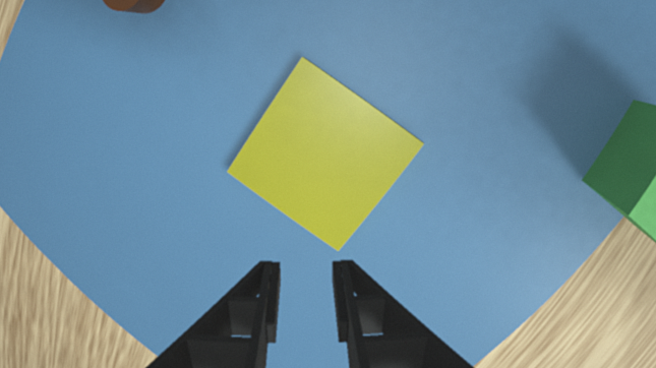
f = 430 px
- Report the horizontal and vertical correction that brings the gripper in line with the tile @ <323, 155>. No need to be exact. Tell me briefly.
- Slide 1 cm right and 0 cm up.
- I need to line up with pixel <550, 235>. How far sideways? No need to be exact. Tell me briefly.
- For pixel <550, 235>: 13 cm right.
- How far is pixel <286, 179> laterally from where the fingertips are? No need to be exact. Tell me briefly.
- Should be 1 cm left.
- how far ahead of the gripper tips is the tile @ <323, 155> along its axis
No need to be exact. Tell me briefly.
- Estimated 10 cm.
